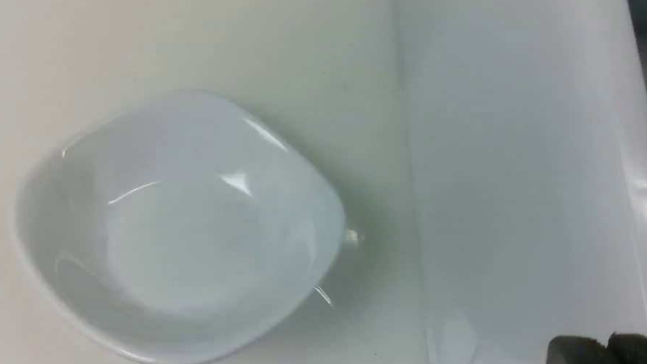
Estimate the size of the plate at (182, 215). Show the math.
True span ≈ 13.6 cm
Edges: (60, 310), (293, 149)
Apparent span = √((293 - 60)² + (310 - 149)²) = 283 px
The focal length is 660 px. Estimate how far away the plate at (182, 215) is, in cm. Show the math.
Depth = focal length · true span / apparent span = 660 · 13.6 / 283 = 31.7 cm
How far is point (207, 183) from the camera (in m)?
0.33
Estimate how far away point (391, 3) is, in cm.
39.0
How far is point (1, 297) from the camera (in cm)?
28.5
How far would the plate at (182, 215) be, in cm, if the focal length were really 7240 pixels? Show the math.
Depth = focal length · true span / apparent span = 7240 · 13.6 / 283 = 347.9 cm
